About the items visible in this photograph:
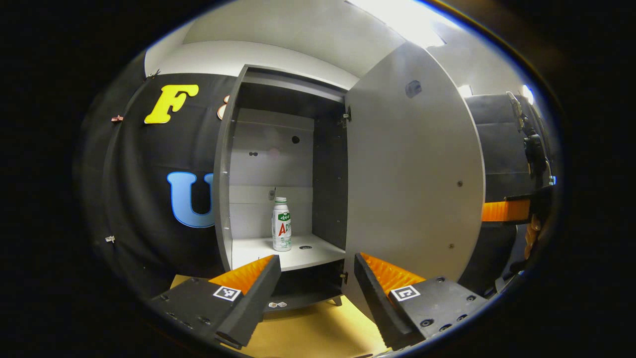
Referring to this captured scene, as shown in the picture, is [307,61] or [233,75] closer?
[233,75]

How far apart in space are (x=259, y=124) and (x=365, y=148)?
47.3 centimetres

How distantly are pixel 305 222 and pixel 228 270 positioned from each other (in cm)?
45.1

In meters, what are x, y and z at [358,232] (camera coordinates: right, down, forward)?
(0.121, 0.162, 0.413)

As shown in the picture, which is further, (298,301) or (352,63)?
(352,63)

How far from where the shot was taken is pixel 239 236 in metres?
0.569

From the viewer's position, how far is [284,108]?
594mm

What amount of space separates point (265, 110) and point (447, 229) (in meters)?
0.776

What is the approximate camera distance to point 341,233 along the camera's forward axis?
1.615 ft

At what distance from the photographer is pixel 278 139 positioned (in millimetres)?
654

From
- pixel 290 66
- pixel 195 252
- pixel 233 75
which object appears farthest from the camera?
pixel 290 66

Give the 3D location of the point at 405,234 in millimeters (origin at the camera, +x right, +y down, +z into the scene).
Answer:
(190, 128, 280)

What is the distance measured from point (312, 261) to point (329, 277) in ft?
0.754

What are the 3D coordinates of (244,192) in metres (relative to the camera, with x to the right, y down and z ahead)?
(-0.283, 0.051, 0.586)

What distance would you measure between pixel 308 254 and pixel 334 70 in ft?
5.488

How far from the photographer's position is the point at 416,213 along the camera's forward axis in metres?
0.264

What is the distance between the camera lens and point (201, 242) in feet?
1.903

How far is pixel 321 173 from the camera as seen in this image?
2.095 feet

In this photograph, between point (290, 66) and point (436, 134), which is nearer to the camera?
point (436, 134)

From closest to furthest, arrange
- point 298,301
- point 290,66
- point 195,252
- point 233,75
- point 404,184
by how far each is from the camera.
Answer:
point 404,184, point 298,301, point 195,252, point 233,75, point 290,66

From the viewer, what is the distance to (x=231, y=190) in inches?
22.15

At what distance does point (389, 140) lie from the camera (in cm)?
32.9

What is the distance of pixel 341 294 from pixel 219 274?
0.638 m
